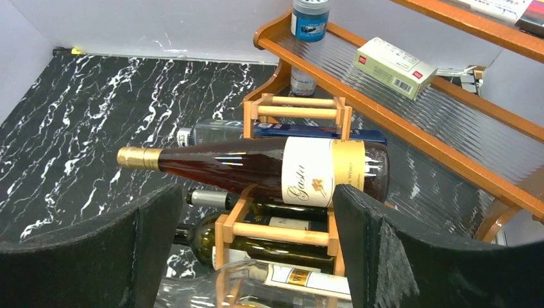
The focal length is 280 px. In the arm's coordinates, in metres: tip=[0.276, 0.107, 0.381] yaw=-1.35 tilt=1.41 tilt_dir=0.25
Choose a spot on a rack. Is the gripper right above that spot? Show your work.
Rack: at (289, 234)
Spot straight below the gripper: (282, 249)
Error right in the image ≈ 0.007 m
Error up in the image ≈ 0.012 m
Image right, in the arm's axes = (cos(yaw), sin(yaw)) = (cos(-1.35), sin(-1.35)) = (0.219, -0.976)
Image up, in the arm's axes = (-sin(yaw), cos(yaw)) = (0.976, 0.219)
Move = error right × image right + error up × image up = 0.007 × (0.219, -0.976) + 0.012 × (0.976, 0.219) = (0.013, -0.004) m
New position = tip + move = (0.276, 0.107) + (0.013, -0.004) = (0.289, 0.103) m
Length of the move = √(0.013² + (-0.004)²) = 0.014 m
Lined up (within 0.02 m)? 0.014 < 0.02, so yes
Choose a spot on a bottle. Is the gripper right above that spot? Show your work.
Bottle: at (256, 165)
Spot straight below the gripper: (282, 249)
Error right in the image ≈ -0.024 m
Error up in the image ≈ 0.082 m
Image right, in the arm's axes = (cos(yaw), sin(yaw)) = (cos(-1.35), sin(-1.35)) = (0.219, -0.976)
Image up, in the arm's axes = (-sin(yaw), cos(yaw)) = (0.976, 0.219)
Move = error right × image right + error up × image up = -0.024 × (0.219, -0.976) + 0.082 × (0.976, 0.219) = (0.075, 0.041) m
New position = tip + move = (0.276, 0.107) + (0.075, 0.041) = (0.351, 0.148) m
Length of the move = √(0.075² + 0.041²) = 0.085 m
Lined up (within 0.02 m)? 0.085 ≥ 0.02, so no
